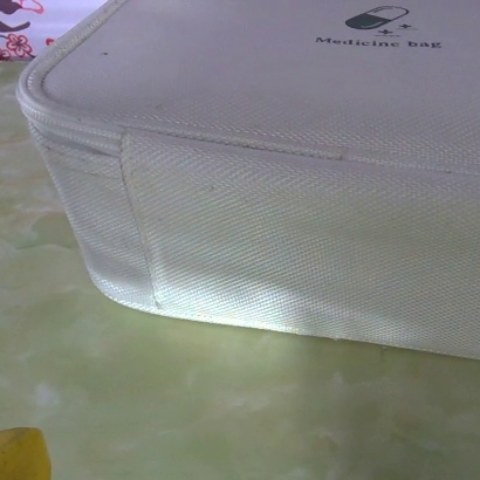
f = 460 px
What's the approach-axis offset to the white box @ (363, 187) from the fingertips? A rough figure will do.

66 mm

How far left or right should I steer the arm to line up with the white box @ (363, 187)? A rough figure will do.

right by 26 mm

